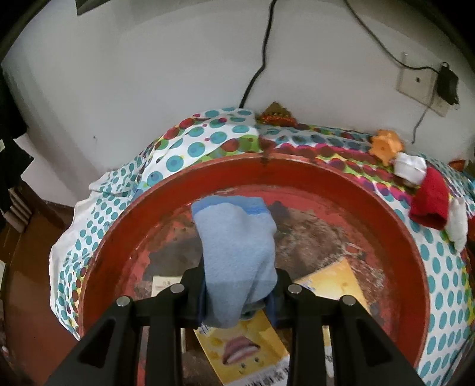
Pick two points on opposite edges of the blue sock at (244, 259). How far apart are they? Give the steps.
True size ~ 3.6 cm
Edge pixels: (203, 263), (275, 257)
Apparent size = sqrt((275 - 203)**2 + (263 - 257)**2) = 72 px
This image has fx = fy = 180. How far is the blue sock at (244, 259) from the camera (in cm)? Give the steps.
Distance from the camera = focal length * true size / apparent size = 180 * 3.6 / 72 = 9.0 cm
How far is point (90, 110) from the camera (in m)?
0.325
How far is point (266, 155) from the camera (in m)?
0.188
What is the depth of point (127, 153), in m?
0.445
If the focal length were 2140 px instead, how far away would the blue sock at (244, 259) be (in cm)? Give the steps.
Distance from the camera = focal length * true size / apparent size = 2140 * 3.6 / 72 = 107.0 cm
